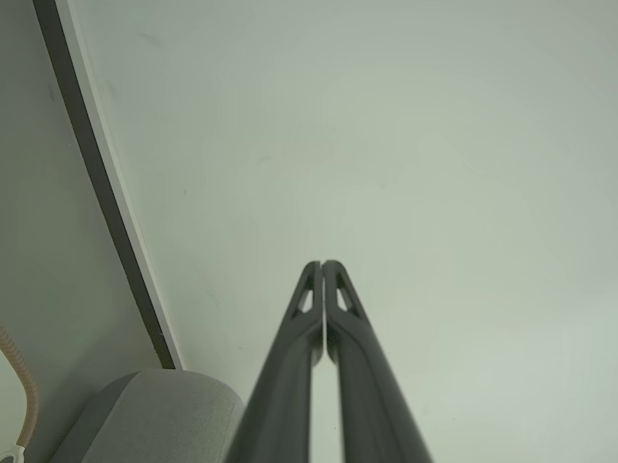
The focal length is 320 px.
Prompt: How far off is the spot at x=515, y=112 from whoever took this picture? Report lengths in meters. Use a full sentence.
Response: Measured from the camera, the spot at x=515, y=112 is 0.560 m away.

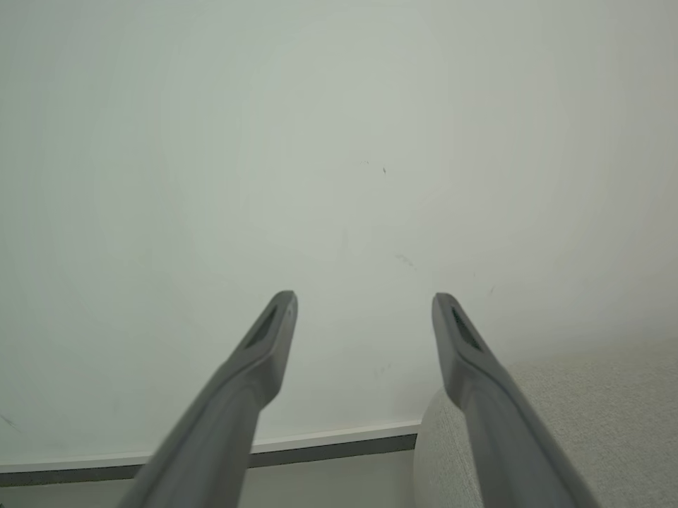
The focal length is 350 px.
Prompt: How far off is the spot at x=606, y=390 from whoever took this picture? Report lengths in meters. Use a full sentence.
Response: Measured from the camera, the spot at x=606, y=390 is 0.320 m away.

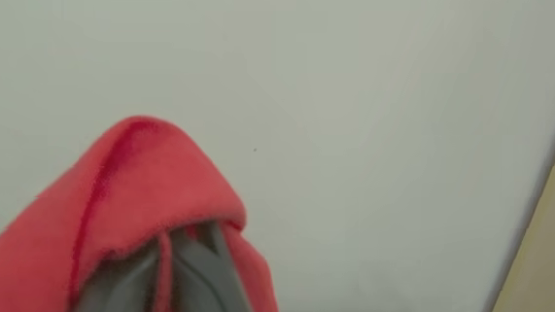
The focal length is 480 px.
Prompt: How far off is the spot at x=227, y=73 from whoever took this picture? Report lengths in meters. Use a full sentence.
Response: Measured from the camera, the spot at x=227, y=73 is 0.574 m away.

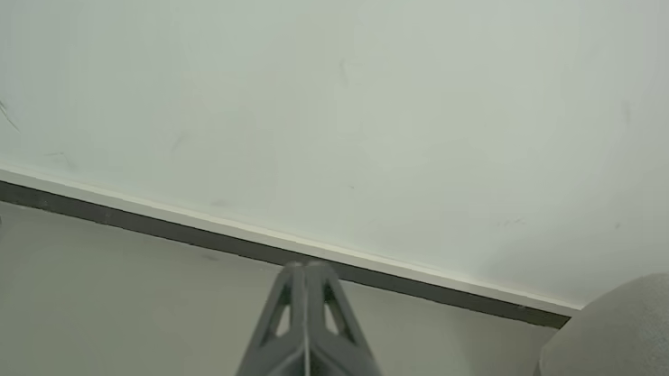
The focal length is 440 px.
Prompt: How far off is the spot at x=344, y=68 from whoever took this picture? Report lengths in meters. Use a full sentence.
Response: Measured from the camera, the spot at x=344, y=68 is 0.640 m away.

